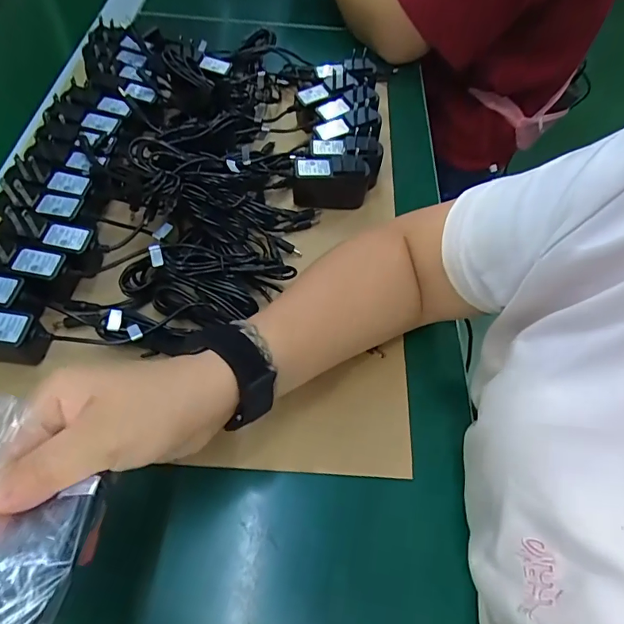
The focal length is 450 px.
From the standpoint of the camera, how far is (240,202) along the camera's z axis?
1.289ft

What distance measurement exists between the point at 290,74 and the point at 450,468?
0.46 meters

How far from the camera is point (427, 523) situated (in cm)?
36.0

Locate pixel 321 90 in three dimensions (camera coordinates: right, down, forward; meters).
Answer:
(0.011, -0.244, 0.498)

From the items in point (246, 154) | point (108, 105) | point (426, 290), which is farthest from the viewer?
point (108, 105)

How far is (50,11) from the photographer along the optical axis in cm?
112.9

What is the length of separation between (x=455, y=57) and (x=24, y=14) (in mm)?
1046

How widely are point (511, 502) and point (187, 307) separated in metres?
0.26

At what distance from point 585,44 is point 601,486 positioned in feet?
2.49

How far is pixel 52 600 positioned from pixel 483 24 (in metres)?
0.86

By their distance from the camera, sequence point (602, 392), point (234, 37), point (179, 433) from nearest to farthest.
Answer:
point (602, 392) < point (179, 433) < point (234, 37)

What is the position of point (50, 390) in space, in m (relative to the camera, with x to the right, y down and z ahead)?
(-0.115, 0.034, 0.198)

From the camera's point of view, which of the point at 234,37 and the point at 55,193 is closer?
the point at 55,193

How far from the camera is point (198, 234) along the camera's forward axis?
40.7cm

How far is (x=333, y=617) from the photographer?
0.34m

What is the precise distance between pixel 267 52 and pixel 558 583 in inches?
23.09

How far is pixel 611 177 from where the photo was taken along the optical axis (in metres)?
0.20

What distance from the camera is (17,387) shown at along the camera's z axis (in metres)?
0.34

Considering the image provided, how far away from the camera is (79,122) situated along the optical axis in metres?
0.45

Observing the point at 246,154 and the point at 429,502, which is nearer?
the point at 429,502

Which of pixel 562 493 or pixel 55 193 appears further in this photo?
pixel 55 193

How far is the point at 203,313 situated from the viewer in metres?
0.36

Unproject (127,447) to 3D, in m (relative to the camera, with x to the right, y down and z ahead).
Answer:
(-0.082, 0.060, 0.201)
